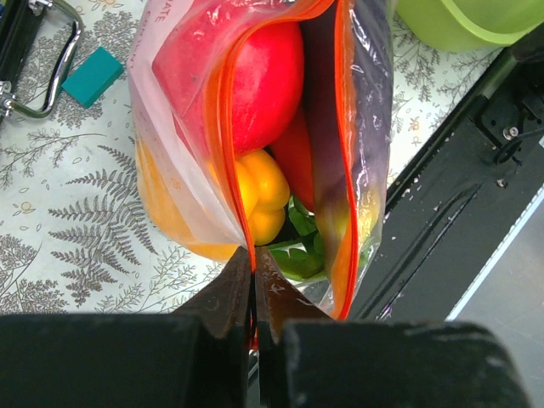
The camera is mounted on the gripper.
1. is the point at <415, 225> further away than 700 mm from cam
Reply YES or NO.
NO
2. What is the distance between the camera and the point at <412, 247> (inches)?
It's 15.0 in away.
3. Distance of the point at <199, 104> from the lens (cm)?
It's 11.3 cm away.
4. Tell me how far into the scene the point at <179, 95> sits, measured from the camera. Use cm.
Maybe 11.9 cm.
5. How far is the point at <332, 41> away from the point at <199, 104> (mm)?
Straight line: 57 mm.
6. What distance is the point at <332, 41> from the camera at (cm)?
That's 13.5 cm.
